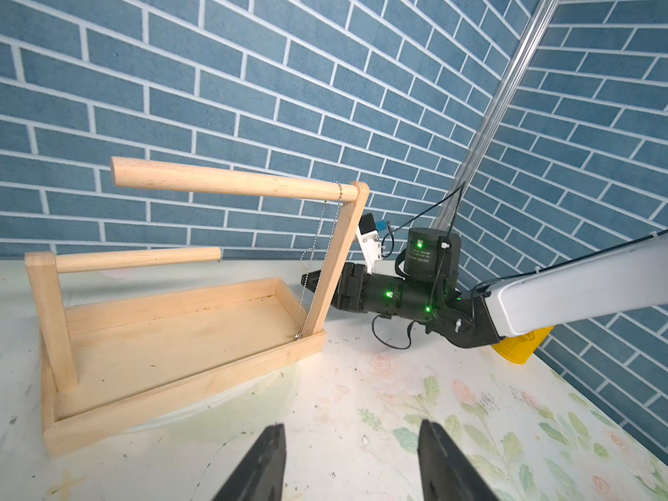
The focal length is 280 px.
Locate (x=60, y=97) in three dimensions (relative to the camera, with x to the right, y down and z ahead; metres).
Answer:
(-0.331, -0.173, 0.377)

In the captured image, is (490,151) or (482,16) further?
(490,151)

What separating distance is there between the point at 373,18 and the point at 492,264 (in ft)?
1.993

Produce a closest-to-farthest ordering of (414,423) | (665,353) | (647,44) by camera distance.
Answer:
(414,423), (665,353), (647,44)

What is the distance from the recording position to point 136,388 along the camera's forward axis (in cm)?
31.2

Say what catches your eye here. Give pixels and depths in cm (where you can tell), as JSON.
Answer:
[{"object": "silver ball-chain necklace", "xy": [317, 260]}, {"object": "pale wooden jewelry display stand", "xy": [177, 338], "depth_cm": 38.1}]

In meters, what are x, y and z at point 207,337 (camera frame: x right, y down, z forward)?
(-0.174, 0.115, 0.395)

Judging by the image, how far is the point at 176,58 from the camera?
1.352ft

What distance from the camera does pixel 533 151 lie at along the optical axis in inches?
26.72

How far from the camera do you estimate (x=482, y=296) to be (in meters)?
0.317

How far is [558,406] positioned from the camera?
0.498 meters

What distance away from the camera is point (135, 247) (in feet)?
1.654

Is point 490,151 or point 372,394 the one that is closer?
point 372,394

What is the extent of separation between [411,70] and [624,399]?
769 millimetres

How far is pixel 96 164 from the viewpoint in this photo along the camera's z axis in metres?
0.424

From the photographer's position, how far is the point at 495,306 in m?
0.308

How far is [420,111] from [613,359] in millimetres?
649

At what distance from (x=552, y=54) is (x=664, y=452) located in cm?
81.5
